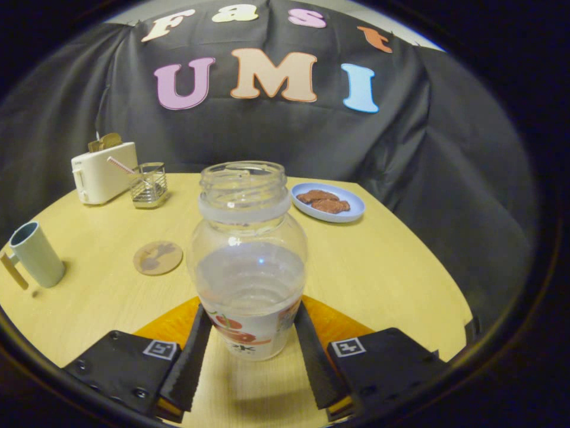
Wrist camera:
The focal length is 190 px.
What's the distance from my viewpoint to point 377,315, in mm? About 208 millimeters from the camera.
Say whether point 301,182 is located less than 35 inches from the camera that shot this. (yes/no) Yes
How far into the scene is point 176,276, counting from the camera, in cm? That's 22.6 centimeters.
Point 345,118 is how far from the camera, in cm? That's 66.9 centimeters.
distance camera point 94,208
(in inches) 13.7 inches.
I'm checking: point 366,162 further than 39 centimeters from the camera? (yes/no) Yes
